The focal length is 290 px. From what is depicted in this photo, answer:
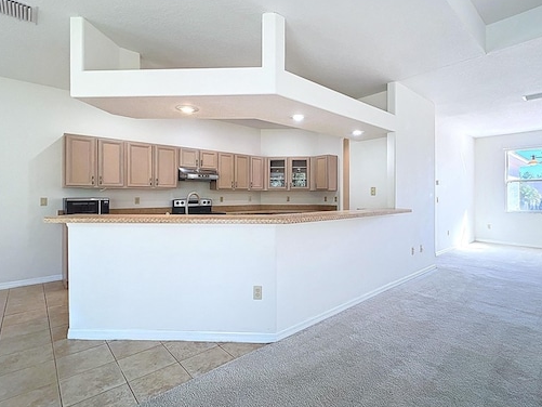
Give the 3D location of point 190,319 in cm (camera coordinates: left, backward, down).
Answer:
(68, -261, 100)

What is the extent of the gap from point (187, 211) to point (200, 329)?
2917 mm

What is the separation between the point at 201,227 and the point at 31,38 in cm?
256

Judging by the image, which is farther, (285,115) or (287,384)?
(285,115)

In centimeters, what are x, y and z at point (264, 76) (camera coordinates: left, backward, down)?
(5, -240, -105)

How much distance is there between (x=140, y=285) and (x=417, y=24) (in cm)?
338

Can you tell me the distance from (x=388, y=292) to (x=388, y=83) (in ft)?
9.22

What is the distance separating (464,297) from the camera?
348cm

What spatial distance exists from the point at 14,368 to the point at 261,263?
1.89 m

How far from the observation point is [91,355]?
2.38 m

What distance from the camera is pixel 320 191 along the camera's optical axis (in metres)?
6.07

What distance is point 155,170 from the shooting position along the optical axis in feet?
15.8

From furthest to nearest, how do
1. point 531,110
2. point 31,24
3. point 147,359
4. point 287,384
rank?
point 531,110 → point 31,24 → point 147,359 → point 287,384

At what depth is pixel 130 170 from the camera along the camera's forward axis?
4565 mm

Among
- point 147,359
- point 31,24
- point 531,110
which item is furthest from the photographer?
point 531,110

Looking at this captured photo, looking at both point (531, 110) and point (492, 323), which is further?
point (531, 110)

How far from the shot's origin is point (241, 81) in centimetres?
242

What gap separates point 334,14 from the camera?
2.42 metres

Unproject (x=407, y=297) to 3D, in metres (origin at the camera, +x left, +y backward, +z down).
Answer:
(-1.67, -3.50, 1.13)

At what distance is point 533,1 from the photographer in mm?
2590

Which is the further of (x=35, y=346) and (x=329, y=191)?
(x=329, y=191)

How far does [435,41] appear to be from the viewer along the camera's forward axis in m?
2.82

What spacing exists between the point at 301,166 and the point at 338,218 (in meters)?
3.31
